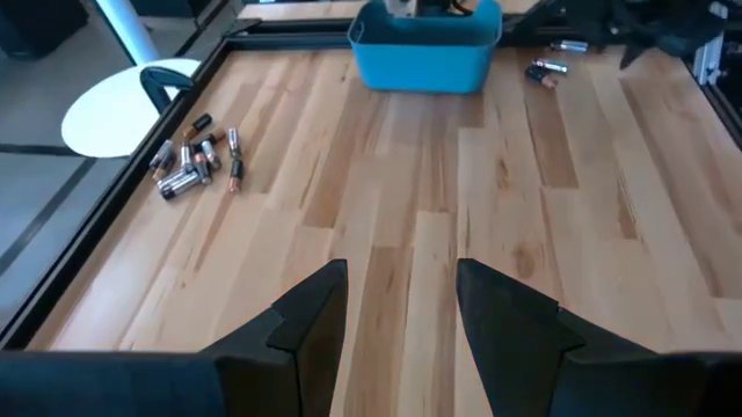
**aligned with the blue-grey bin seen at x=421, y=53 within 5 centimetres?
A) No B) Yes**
A)

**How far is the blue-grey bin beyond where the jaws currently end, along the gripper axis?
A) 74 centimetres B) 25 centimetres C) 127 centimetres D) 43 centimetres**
D)

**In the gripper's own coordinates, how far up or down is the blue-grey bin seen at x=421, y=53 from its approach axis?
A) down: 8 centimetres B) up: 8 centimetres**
B)

